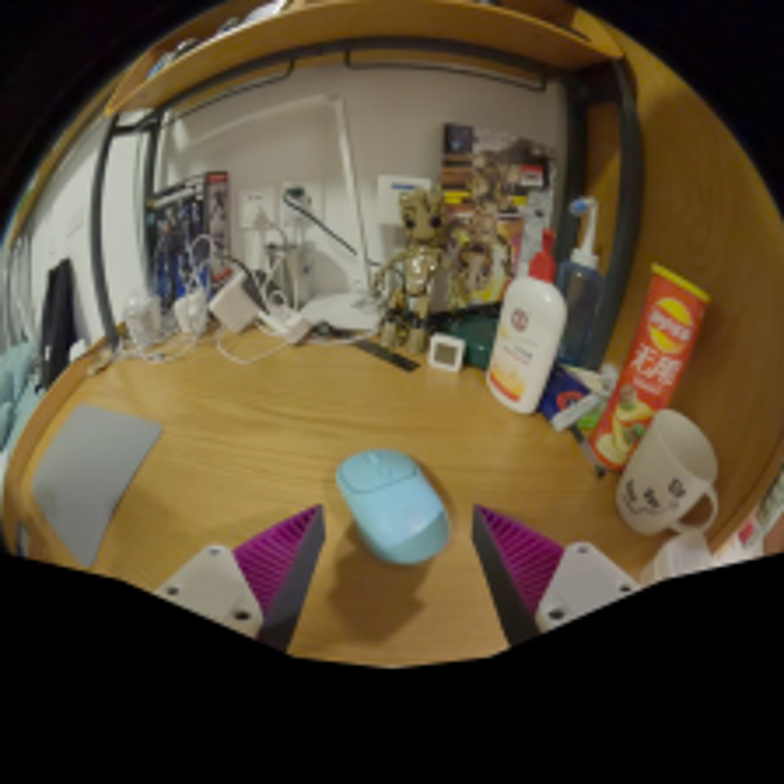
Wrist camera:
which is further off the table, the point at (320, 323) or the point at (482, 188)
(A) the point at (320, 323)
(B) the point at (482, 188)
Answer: B
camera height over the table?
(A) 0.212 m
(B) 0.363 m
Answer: A
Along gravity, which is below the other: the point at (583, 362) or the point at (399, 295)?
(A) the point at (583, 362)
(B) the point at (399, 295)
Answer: A
